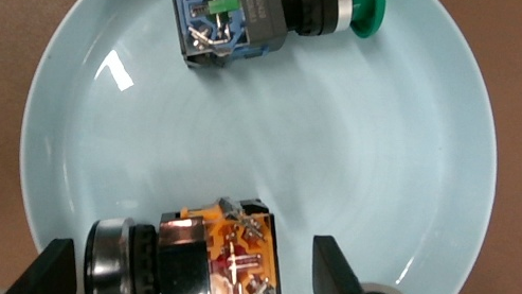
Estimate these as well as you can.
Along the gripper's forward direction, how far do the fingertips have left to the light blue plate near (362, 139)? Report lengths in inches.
The light blue plate near (362, 139) is 0.6 in ahead.
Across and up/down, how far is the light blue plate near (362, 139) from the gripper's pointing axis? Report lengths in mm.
The alignment correction needed for the light blue plate near (362, 139) in the gripper's frame is 71 mm to the right and 40 mm up.
